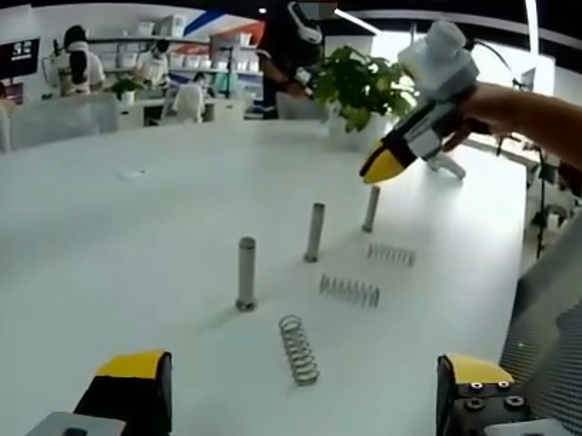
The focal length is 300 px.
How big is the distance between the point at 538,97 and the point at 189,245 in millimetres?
413

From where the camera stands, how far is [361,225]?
399 millimetres

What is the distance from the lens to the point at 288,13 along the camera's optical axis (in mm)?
1415

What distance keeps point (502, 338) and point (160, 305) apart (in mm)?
291

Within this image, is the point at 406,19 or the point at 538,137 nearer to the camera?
the point at 538,137

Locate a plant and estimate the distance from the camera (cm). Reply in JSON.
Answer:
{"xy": [352, 83], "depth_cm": 81.0}

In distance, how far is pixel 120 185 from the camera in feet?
1.520

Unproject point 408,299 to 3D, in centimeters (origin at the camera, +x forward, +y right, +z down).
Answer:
(25.5, 10.6, 7.5)

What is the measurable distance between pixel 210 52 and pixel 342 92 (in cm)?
376.6

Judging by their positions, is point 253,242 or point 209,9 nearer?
point 253,242

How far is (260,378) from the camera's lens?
170 millimetres

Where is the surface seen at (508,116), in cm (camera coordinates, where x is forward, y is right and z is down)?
(24.8, 23.0, -11.0)

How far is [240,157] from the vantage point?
27.20 inches

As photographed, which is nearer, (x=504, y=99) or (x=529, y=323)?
(x=529, y=323)

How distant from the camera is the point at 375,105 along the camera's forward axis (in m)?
0.835

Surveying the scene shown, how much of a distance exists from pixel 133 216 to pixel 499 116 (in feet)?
1.486

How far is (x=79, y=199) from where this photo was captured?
1.281 feet

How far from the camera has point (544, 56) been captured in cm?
320.1
